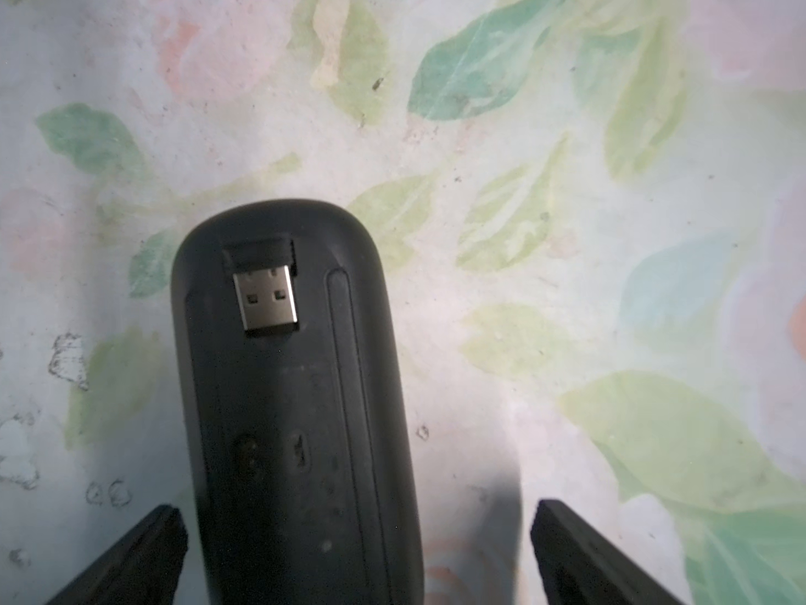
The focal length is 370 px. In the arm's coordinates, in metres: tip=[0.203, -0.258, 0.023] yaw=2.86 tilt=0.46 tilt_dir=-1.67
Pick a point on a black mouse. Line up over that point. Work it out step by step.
Black mouse: at (301, 431)
Where the gripper would land: (360, 507)
Error right in the image ≈ -0.011 m
Error up in the image ≈ 0.023 m
Image right, in the arm's axes = (cos(yaw), sin(yaw)) = (cos(2.86), sin(2.86)) = (-0.961, 0.278)
Image up, in the arm's axes = (-sin(yaw), cos(yaw)) = (-0.278, -0.961)
Move = error right × image right + error up × image up = -0.011 × (-0.961, 0.278) + 0.023 × (-0.278, -0.961) = (0.004, -0.025) m
New position = tip + move = (0.203, -0.258) + (0.004, -0.025) = (0.207, -0.283) m
Distance to move = √(0.004² + (-0.025)²) = 0.025 m
Lined up before moving (within 0.02 m)? 0.025 ≥ 0.02, so no
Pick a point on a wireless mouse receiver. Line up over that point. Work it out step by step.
Wireless mouse receiver: at (267, 299)
Where the gripper would land: (360, 507)
Error right in the image ≈ -0.019 m
Error up in the image ≈ 0.050 m
Image right, in the arm's axes = (cos(yaw), sin(yaw)) = (cos(2.86), sin(2.86)) = (-0.961, 0.278)
Image up, in the arm's axes = (-sin(yaw), cos(yaw)) = (-0.278, -0.961)
Move = error right × image right + error up × image up = -0.019 × (-0.961, 0.278) + 0.050 × (-0.278, -0.961) = (0.004, -0.053) m
New position = tip + move = (0.203, -0.258) + (0.004, -0.053) = (0.207, -0.311) m
Distance to move = √(0.004² + (-0.053)²) = 0.053 m
Lined up before moving (within 0.02 m)? 0.053 ≥ 0.02, so no
